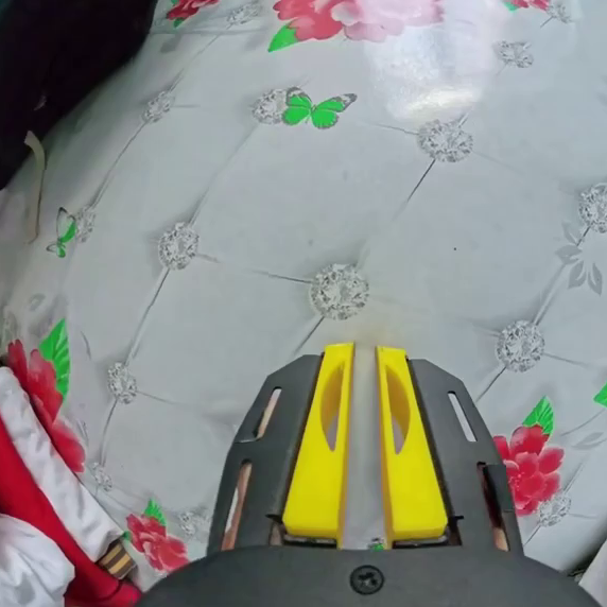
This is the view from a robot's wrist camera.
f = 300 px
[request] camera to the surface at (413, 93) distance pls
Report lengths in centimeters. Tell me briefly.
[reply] From where the picture was taken, the surface at (413, 93) is about 21.1 centimeters away.
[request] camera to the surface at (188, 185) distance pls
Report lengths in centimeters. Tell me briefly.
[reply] From where the picture was taken, the surface at (188, 185) is about 25.5 centimeters away.
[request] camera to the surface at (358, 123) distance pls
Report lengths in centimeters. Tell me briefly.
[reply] From where the picture was taken, the surface at (358, 123) is about 22.1 centimeters away.
